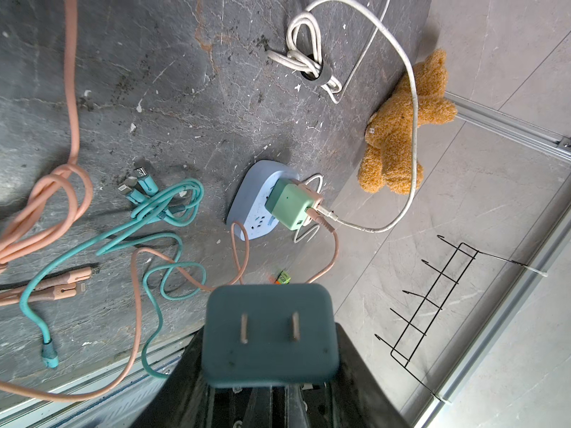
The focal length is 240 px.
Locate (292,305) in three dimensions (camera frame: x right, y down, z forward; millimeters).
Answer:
(2, 28, 80)

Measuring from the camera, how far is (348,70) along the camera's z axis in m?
0.35

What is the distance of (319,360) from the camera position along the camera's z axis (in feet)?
0.24

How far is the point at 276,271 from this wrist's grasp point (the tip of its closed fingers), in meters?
0.56

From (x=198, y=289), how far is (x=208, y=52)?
0.28 meters

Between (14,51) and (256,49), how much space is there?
14.9 centimetres

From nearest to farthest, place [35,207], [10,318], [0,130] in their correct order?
1. [0,130]
2. [35,207]
3. [10,318]

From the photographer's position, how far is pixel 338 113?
404 mm

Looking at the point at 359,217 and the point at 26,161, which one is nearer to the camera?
the point at 26,161

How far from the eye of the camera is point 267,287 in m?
0.08

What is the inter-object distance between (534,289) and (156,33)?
84.6 centimetres

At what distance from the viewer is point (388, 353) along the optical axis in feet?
2.26

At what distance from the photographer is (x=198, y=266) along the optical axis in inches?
11.57

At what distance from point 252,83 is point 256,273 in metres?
0.38

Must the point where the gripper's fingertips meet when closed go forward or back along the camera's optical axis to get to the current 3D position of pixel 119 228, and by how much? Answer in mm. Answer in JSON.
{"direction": "forward", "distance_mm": 69}

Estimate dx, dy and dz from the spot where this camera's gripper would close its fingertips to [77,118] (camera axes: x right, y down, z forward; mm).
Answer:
(-101, -93, 17)

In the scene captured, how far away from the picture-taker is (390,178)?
510 mm

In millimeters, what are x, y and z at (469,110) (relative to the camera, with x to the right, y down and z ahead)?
(514, -273, 693)

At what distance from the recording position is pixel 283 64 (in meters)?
0.22

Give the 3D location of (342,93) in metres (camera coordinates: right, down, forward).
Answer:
(0.085, -0.172, 0.365)

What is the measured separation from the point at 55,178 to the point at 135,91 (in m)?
0.06

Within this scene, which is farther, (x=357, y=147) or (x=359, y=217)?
(x=359, y=217)

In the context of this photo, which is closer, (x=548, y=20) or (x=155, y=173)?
(x=155, y=173)

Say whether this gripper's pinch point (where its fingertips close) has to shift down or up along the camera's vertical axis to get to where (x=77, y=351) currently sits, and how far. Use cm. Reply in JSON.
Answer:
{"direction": "down", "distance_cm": 7.1}

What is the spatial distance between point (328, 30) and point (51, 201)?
0.940 feet

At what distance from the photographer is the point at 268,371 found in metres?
0.07

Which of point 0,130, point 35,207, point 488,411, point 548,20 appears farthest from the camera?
point 488,411
